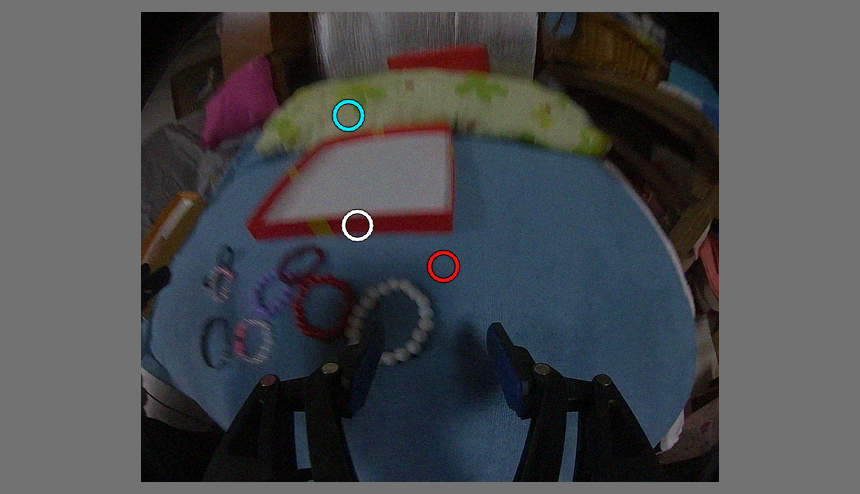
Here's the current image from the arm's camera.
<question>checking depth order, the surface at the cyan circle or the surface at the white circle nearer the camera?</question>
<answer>surface at the white circle</answer>
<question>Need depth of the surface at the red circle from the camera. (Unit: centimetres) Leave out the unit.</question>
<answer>20</answer>
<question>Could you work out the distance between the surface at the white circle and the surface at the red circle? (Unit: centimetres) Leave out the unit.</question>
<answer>9</answer>
